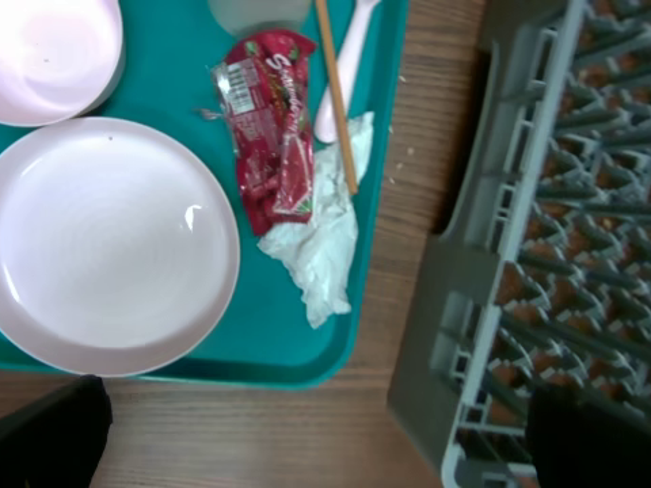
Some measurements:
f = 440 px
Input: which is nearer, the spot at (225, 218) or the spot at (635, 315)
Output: The nearer one is the spot at (225, 218).
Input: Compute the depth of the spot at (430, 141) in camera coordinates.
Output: It's roughly 358 millimetres from the lens.
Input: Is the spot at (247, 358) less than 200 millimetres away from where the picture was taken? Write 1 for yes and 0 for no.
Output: 0
